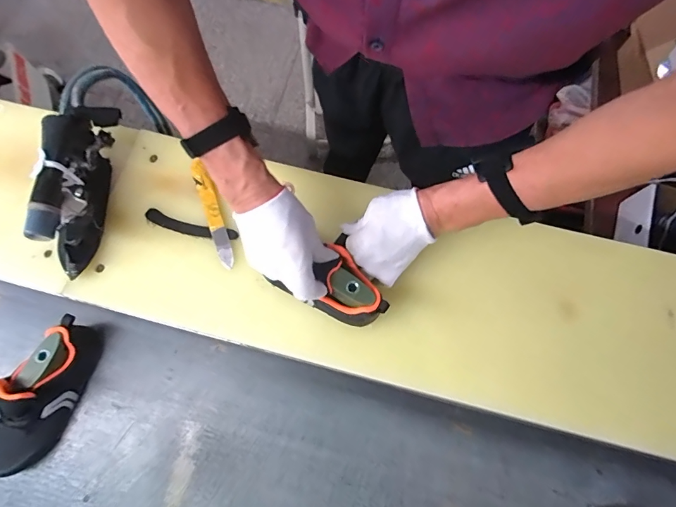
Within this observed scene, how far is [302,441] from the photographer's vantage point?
0.558m

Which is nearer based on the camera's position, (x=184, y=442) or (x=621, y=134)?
(x=621, y=134)

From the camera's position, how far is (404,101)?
0.491 metres

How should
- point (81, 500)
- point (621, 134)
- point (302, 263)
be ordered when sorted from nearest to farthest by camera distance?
point (621, 134) < point (302, 263) < point (81, 500)

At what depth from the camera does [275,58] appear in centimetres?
152.5

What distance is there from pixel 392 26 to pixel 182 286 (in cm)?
42.4

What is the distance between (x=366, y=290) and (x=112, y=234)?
36.6 centimetres

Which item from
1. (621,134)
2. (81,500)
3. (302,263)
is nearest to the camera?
(621,134)

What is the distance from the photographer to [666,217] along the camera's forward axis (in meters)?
0.841

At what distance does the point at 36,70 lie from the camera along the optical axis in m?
1.467

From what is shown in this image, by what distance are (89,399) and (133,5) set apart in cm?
51.1

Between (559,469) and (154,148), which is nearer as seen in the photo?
(559,469)

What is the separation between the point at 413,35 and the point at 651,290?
50.7cm

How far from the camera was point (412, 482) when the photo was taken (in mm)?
543

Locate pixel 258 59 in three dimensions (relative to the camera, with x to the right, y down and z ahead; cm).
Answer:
(-31.8, -77.9, 152.0)

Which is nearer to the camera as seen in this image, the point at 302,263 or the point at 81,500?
the point at 302,263

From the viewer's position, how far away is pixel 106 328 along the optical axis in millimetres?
592

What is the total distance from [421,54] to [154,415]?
21.90 inches

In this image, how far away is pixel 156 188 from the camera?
587 millimetres

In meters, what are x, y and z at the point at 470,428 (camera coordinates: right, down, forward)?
(0.177, 0.233, 0.553)

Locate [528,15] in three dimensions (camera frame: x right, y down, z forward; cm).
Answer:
(12.5, -15.8, 25.2)

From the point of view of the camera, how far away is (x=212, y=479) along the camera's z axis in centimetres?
54.1

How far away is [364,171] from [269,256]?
65.8 cm
